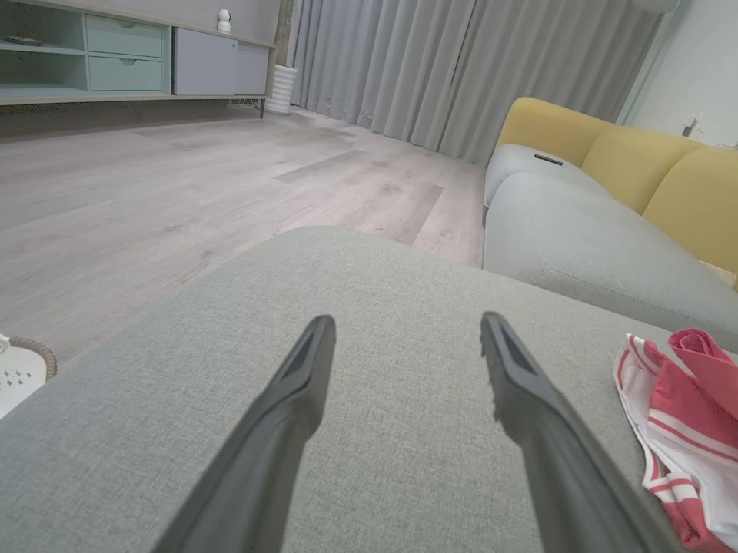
I need to know which is nearer the camera, the spot at (247,96) or the garment near (689,415). -> the garment near (689,415)
I need to know which is nearer the camera, the spot at (457,23) or the spot at (297,197). -> the spot at (297,197)
I need to know which is nearer the camera, the spot at (593,25) or the spot at (729,122). -> the spot at (729,122)
I need to know which is nearer the camera, the spot at (605,140) or the spot at (518,35). -> the spot at (605,140)
I need the actual distance from the garment near (689,415) to the spot at (297,197), not the on-screen one. -> around 1.56 metres
